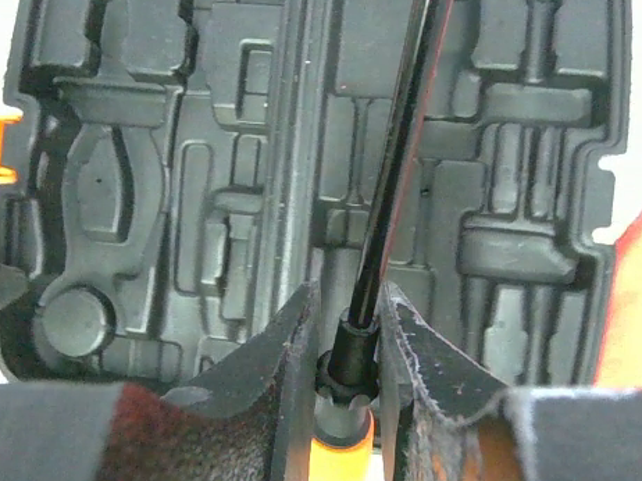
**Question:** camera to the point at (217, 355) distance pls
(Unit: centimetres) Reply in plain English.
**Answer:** The camera sees the point at (217, 355) at a depth of 28.2 centimeters.

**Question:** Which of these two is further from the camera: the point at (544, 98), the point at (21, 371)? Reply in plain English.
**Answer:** Measured from the camera, the farther of the point at (544, 98) and the point at (21, 371) is the point at (21, 371).

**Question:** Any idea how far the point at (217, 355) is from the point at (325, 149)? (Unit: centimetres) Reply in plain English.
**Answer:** The Euclidean distance from the point at (217, 355) to the point at (325, 149) measures 11.8 centimeters.

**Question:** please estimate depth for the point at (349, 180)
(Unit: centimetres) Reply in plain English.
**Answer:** Judging by eye, the point at (349, 180) is 26.4 centimeters from the camera.

